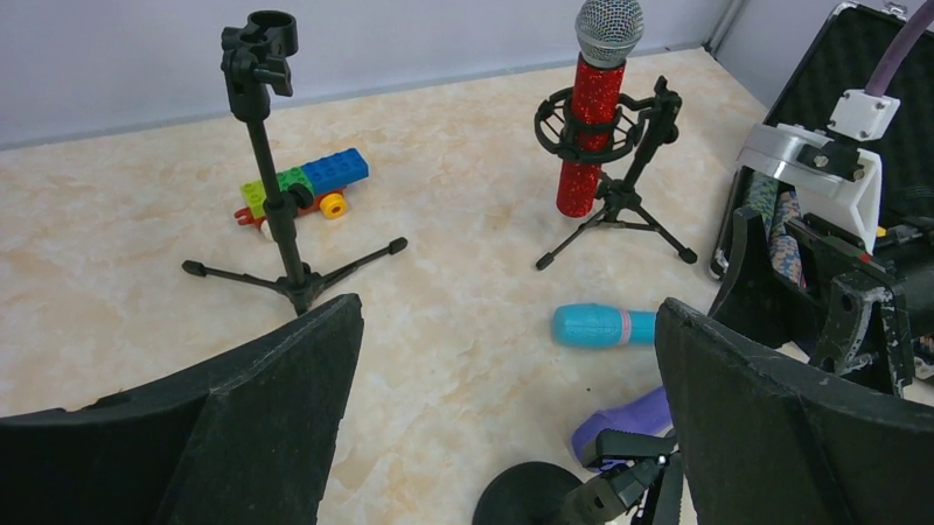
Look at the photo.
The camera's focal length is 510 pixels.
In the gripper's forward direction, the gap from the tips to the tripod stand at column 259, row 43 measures 19.3 cm.
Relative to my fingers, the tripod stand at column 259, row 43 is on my left.
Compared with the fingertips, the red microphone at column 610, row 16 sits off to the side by 7.8 cm right.
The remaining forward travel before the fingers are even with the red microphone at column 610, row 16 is 28.5 cm.
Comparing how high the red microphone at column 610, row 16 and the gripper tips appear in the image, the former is higher.
